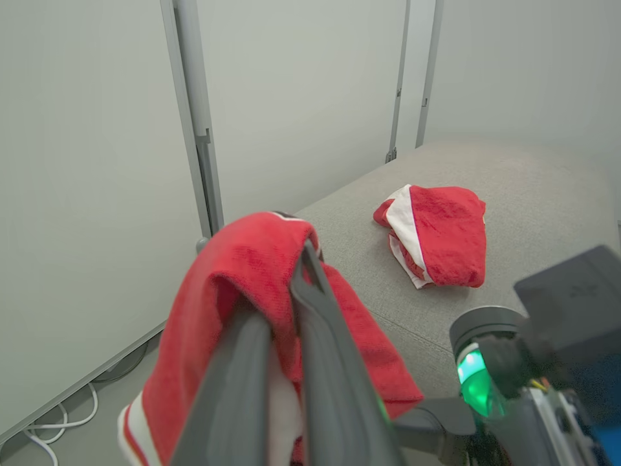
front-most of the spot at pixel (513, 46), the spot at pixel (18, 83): the spot at pixel (18, 83)
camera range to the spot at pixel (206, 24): 24.3 inches
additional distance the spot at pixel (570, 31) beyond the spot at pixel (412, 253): 25.2 inches
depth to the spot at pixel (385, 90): 53.1 inches
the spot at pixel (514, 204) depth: 24.8 inches
